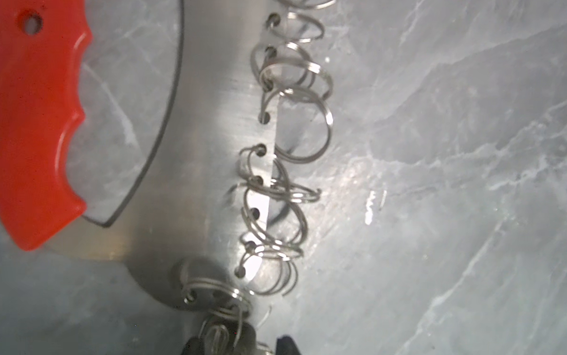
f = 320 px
**Question:** Camera distance of the grey marble bench at (494, 133)? Tell me briefly.
**Answer:** From where the picture was taken, the grey marble bench at (494, 133) is about 14.0cm away.

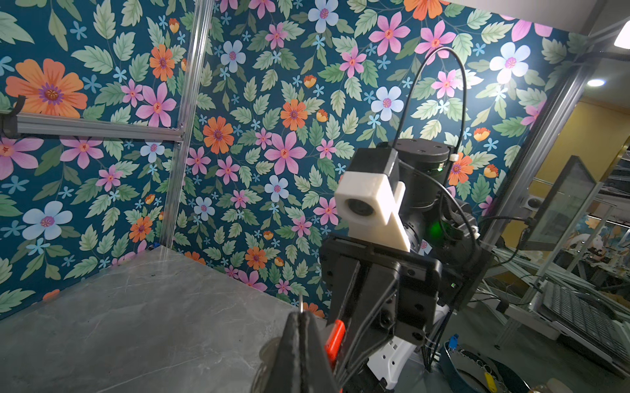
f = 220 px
**Question:** Camera distance of the point at (58, 344)? Tell me briefly.
**Answer:** From where the picture was taken, the point at (58, 344) is about 45.0cm away.

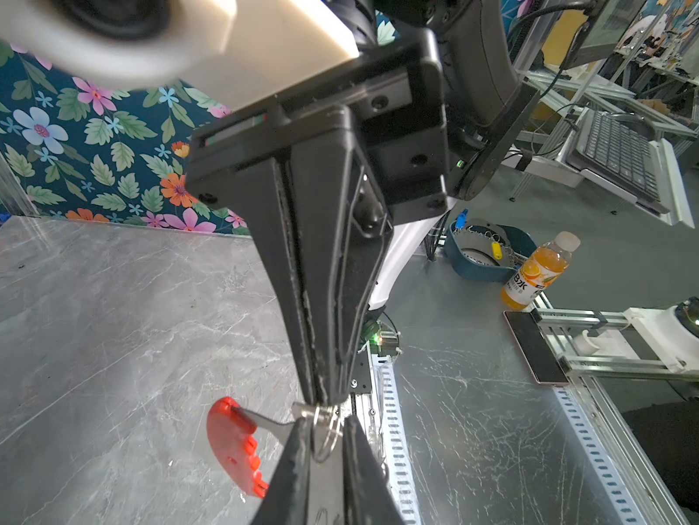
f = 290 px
**Question:** Camera distance of the phone at (534, 348)? Tell me briefly.
**Answer:** From where the picture was taken, the phone at (534, 348) is about 67.9cm away.

